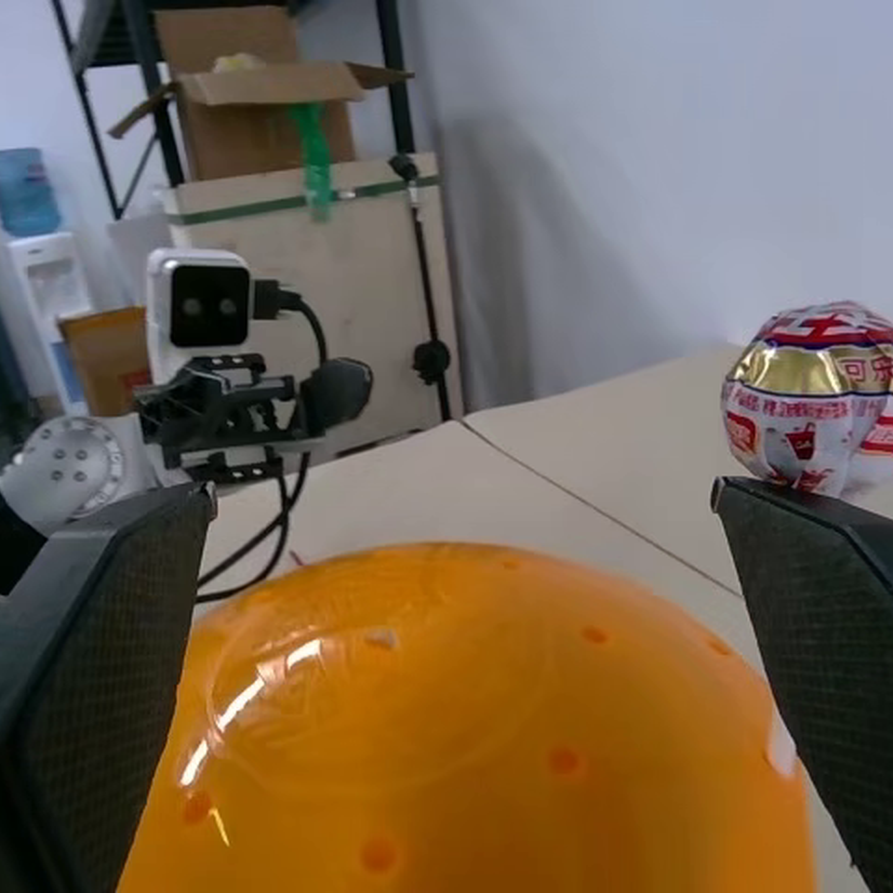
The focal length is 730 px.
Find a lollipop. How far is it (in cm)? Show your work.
Location: (830, 391)
Endpoints: (772, 481), (881, 318)
Apparent span = √((881 - 772)² + (481 - 318)²) = 196 px
True span ≈ 2.4 cm
Distance = focal length × true span / apparent span = 730 × 2.4 / 196 = 8.9 cm
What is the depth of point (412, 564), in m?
0.17
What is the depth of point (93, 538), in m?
0.07
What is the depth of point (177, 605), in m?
0.09
